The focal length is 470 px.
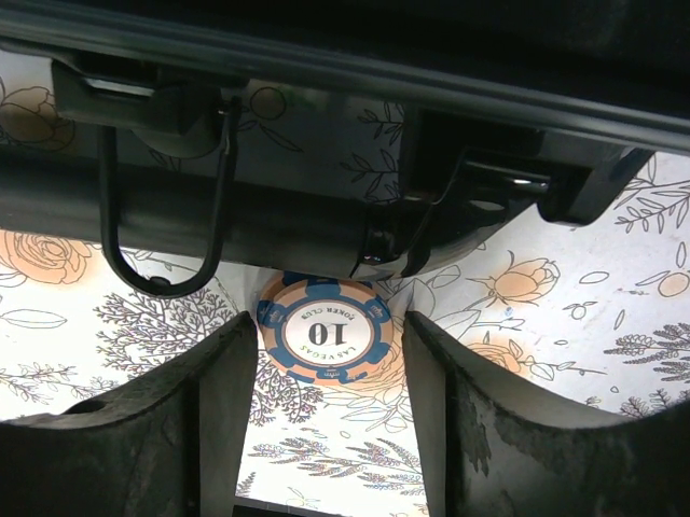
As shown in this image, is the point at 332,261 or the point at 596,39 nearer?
the point at 596,39

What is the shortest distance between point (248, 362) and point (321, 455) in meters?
0.083

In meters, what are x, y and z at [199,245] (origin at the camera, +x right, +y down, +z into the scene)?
(-0.033, -0.003, 0.107)

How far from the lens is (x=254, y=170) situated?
4.76 inches

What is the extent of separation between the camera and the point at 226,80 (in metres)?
0.065

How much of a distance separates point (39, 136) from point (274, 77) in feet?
0.285

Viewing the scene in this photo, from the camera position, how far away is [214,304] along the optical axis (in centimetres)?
14.6

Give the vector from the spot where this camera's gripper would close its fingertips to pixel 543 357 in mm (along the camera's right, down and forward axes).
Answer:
(74, 14, 13)

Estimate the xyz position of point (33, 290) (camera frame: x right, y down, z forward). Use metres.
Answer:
(-0.098, 0.010, 0.142)

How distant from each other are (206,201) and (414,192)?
0.049 meters

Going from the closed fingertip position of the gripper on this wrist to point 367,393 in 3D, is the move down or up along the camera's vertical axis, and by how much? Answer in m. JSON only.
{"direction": "down", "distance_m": 0.030}

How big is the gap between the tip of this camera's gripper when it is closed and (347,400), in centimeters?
4.2

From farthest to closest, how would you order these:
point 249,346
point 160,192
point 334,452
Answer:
1. point 334,452
2. point 249,346
3. point 160,192

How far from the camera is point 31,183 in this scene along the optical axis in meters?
0.098

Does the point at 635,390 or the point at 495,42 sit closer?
the point at 495,42

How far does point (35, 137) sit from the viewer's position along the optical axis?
11.5 centimetres

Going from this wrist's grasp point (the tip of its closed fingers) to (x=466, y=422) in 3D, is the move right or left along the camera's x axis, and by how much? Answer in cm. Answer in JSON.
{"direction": "right", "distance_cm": 2.6}

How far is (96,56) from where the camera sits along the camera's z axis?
0.060 m

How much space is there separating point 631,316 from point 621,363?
23 mm

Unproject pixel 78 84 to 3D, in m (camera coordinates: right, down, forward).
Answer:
(-0.036, -0.023, 0.061)

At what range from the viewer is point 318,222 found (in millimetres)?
106

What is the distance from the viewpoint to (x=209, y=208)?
10.3cm

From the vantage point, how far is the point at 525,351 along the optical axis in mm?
160

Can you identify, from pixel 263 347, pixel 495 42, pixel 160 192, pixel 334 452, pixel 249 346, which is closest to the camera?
pixel 495 42

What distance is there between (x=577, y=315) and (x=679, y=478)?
0.411ft

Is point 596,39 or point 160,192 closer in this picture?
point 596,39

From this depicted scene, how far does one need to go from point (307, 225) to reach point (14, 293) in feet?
0.342
